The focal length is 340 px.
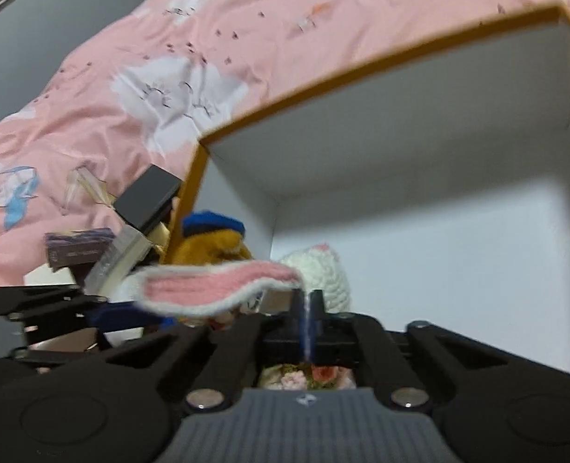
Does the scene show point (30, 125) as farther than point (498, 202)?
Yes

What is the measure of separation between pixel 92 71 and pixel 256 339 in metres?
0.786

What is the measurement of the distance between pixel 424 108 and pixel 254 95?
276 mm

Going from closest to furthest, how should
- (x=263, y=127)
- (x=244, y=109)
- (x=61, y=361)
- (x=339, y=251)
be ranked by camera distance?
(x=61, y=361)
(x=263, y=127)
(x=339, y=251)
(x=244, y=109)

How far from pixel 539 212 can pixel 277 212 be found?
25.0 cm

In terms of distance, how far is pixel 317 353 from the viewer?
9.2cm

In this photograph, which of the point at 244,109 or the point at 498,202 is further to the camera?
the point at 244,109

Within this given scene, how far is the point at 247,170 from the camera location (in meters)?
0.324

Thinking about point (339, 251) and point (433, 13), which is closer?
point (339, 251)

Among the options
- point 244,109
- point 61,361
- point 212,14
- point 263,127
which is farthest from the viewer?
point 212,14

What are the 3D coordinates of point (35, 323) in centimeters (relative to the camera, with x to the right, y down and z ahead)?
(-14.6, 5.5, 16.0)

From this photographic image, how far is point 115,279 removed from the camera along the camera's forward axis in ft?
0.951

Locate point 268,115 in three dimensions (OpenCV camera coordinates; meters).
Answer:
(-0.013, -0.087, 0.251)

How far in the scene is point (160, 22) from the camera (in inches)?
26.60

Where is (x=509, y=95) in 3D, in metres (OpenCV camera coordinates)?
(0.152, -0.091, 0.188)

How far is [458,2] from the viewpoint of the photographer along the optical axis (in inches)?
13.33

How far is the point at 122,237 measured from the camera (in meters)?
0.335

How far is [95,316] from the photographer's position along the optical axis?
0.190 m

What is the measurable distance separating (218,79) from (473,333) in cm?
45.5

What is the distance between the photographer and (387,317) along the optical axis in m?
0.240

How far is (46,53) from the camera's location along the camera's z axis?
124.1 cm

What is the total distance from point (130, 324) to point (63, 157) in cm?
33.5

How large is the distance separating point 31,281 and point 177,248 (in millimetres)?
220
